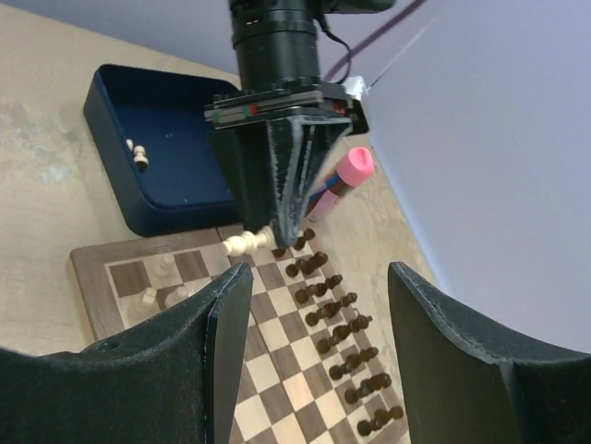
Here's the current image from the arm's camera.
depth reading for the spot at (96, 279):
0.351 m.
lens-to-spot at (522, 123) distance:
0.609 m.
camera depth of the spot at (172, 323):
0.090 m.
